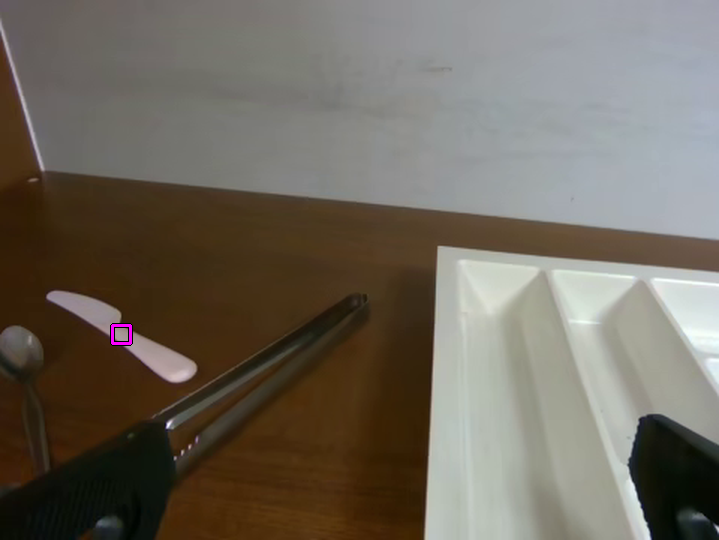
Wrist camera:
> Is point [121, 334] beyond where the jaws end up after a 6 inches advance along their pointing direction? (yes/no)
yes
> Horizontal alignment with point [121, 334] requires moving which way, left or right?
left
